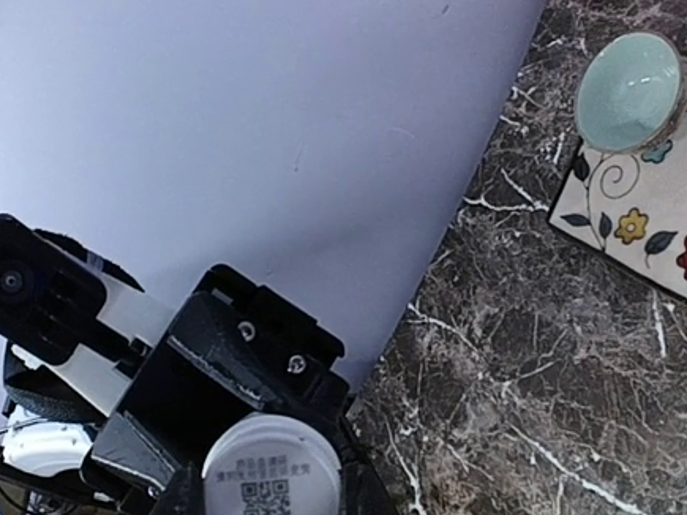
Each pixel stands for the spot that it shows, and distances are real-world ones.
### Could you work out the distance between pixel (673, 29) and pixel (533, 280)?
approx 30.5 centimeters

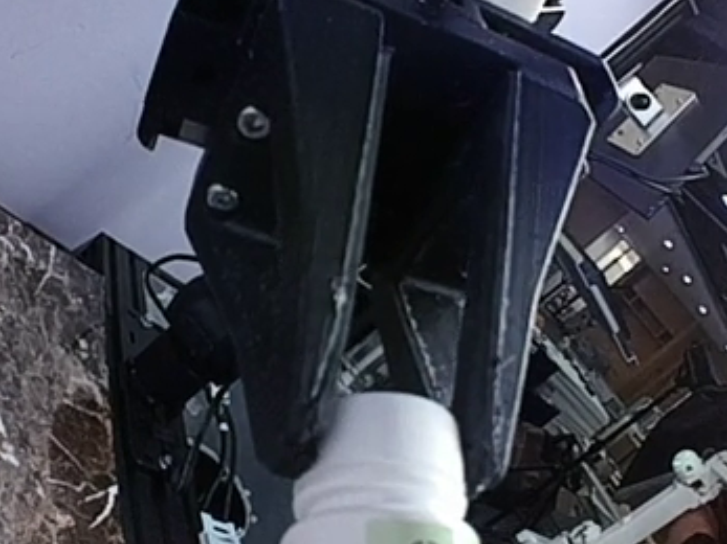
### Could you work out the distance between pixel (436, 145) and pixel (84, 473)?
approx 45.8 centimeters

